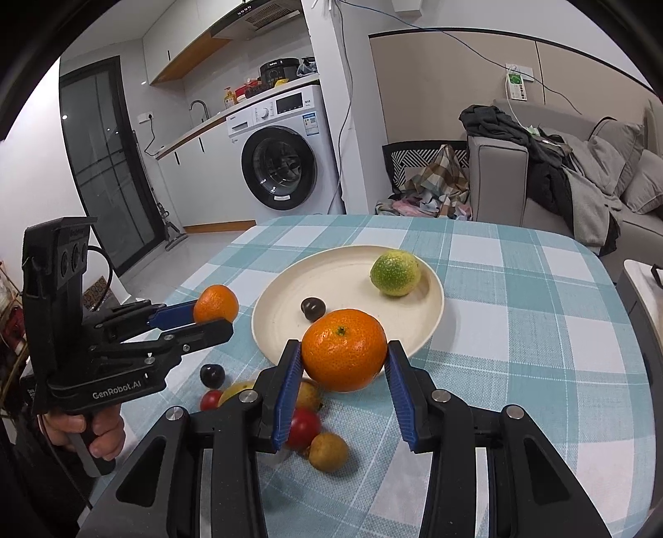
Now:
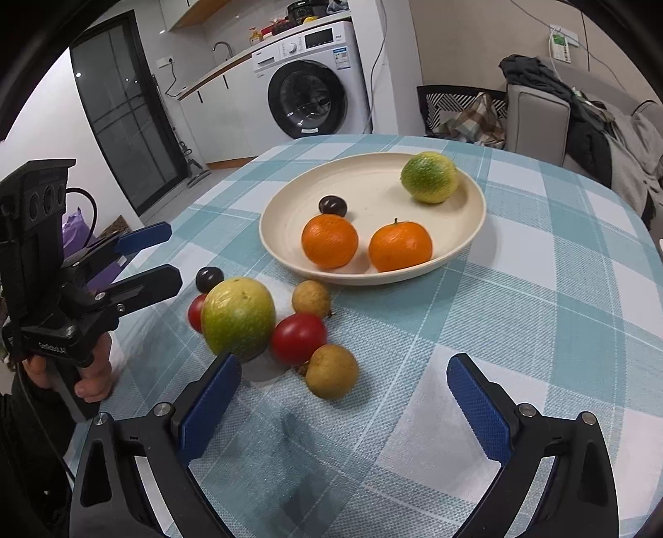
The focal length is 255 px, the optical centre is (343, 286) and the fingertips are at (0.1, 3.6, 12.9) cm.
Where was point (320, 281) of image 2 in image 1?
[310, 383]
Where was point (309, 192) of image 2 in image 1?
[291, 286]
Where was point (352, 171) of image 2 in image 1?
[328, 264]
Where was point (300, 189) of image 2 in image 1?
[284, 285]
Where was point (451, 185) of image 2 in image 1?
[414, 281]
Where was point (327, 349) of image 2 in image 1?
[323, 437]
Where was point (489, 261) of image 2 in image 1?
[449, 345]
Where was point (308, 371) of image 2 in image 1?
[310, 453]
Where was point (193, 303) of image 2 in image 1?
[205, 397]
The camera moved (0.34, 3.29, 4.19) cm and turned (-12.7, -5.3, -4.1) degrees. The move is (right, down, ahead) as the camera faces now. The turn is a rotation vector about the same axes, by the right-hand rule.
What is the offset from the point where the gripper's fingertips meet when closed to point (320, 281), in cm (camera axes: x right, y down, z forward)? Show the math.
Same point in image 1: (310, 383)
Lens distortion: too large to triangulate
Depth ≈ 17.0 cm
Right of the camera = (x - centre x) · depth / focal length = (320 - 343) · 17.0 / 255 = -1.5 cm
Down from the camera = (y - centre y) · depth / focal length = (281 - 286) · 17.0 / 255 = -0.3 cm
Offset = (right, down, depth) - fingertips = (-1.5, -0.3, 17.0) - (0.1, 3.6, 12.9) = (-1.6, -3.9, 4.1) cm
Between the fingers? no
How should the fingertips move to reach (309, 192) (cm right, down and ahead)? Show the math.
Same point in image 1: (291, 286)
Lens distortion: too large to triangulate
Depth ≈ 26.6 cm
Right of the camera ≈ -3.7 cm
Down from the camera ≈ -10.4 cm
Offset = (right, down, depth) - fingertips = (-3.7, -10.4, 26.6) - (0.1, 3.6, 12.9) = (-3.8, -14.0, 13.7) cm
Between the fingers? no
